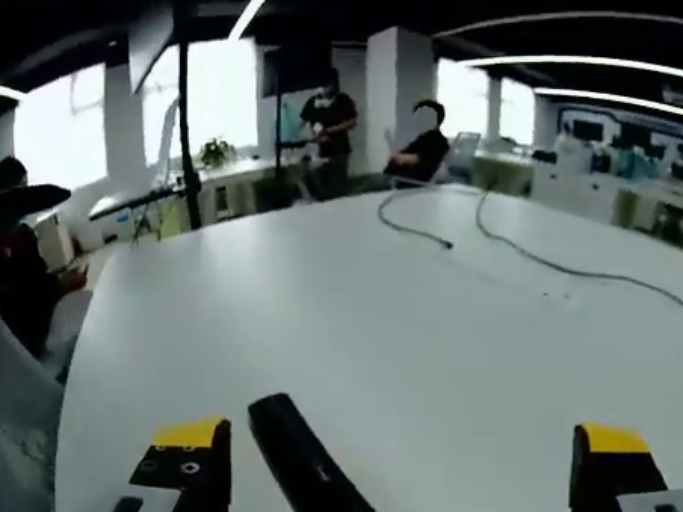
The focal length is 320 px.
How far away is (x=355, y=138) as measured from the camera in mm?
3788

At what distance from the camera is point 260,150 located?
12.552 feet

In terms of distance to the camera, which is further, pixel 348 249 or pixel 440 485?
pixel 348 249

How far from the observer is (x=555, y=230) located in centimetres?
62.5

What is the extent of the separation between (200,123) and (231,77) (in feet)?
2.20

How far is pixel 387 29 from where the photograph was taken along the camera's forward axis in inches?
118.55

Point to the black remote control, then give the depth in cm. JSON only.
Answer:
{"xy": [319, 482], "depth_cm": 15.9}

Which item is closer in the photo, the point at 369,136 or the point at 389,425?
the point at 389,425

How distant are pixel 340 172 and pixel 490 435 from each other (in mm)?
2295

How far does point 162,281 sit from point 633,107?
19.843ft

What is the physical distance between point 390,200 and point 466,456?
2.610 feet

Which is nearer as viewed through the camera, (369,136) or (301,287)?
(301,287)

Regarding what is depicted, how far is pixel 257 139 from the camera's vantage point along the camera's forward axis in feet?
12.39

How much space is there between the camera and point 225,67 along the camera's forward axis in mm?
3233

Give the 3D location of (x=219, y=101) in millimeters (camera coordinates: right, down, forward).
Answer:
(-1534, -1841, 3354)

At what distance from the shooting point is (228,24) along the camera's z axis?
2.88 m

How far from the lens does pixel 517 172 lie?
2.39 meters

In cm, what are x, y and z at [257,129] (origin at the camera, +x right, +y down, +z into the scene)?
(-110.7, -159.2, 374.1)
